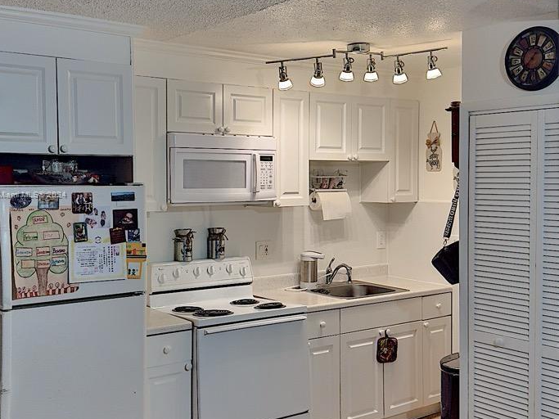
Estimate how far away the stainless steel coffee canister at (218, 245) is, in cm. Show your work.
Edges: (217, 227), (217, 260)
Actual size: about 20.7 cm
Size in pixels = 260 - 227 = 33 px
Focal length: about 690 px
Distance from the camera = focal length * actual size / size in pixels = 690 * 20.7 / 33 = 432.8 cm
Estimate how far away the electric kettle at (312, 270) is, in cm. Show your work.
Edges: (313, 250), (306, 288)
Actual size: about 26.4 cm
Size in pixels = sqrt((313 - 306)^2 + (288 - 250)^2) = 39 px
Distance from the camera = focal length * actual size / size in pixels = 690 * 26.4 / 39 = 467.1 cm
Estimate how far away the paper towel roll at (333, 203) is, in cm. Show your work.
Edges: (309, 205), (351, 205)
Actual size: about 29.6 cm
Size in pixels = 351 - 309 = 42 px
Distance from the camera = focal length * actual size / size in pixels = 690 * 29.6 / 42 = 486.3 cm
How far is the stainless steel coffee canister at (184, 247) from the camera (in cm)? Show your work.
Edges: (183, 228), (183, 262)
Actual size: about 20.4 cm
Size in pixels = 262 - 228 = 34 px
Distance from the camera = focal length * actual size / size in pixels = 690 * 20.4 / 34 = 414.0 cm
